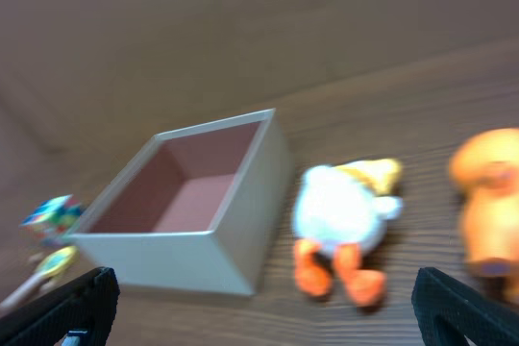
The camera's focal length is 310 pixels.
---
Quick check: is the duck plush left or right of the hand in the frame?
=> right
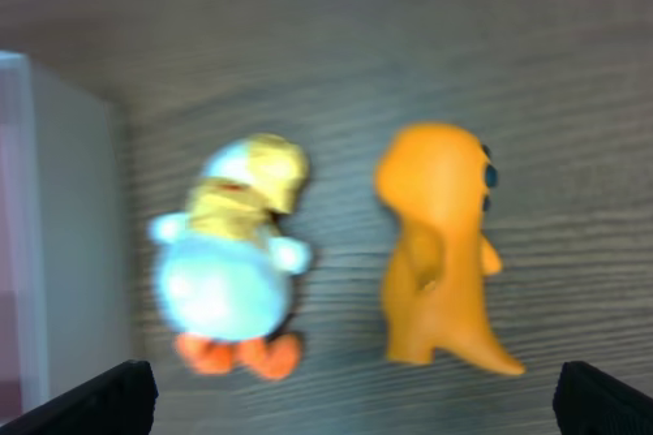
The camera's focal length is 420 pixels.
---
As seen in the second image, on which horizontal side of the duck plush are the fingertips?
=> right
